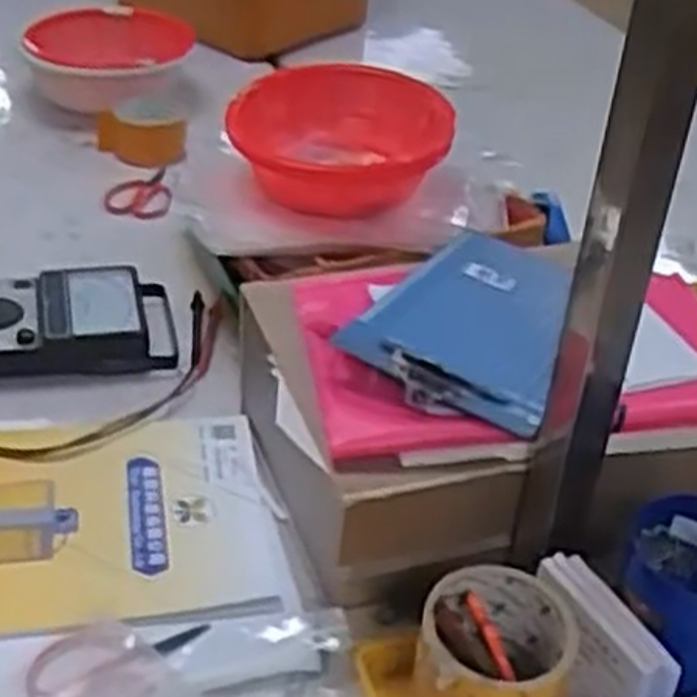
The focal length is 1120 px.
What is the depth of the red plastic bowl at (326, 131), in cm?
106.7
